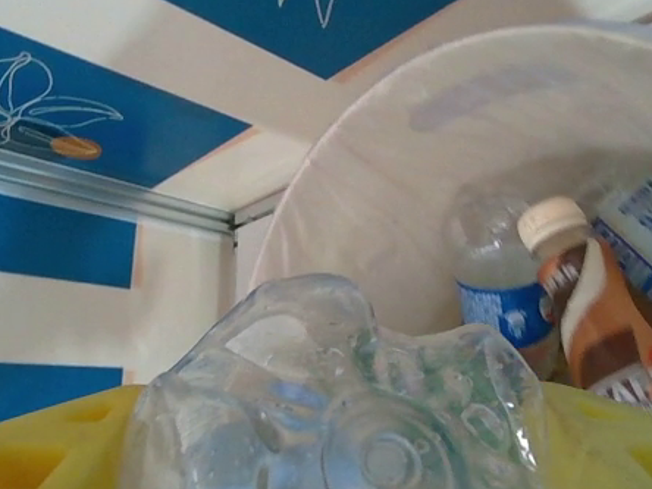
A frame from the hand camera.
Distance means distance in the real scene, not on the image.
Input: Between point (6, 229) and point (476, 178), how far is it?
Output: Roughly 62.5cm.
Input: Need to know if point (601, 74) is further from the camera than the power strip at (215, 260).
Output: I can't tell, because I don't see any power strip.
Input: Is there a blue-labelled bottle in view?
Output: Yes
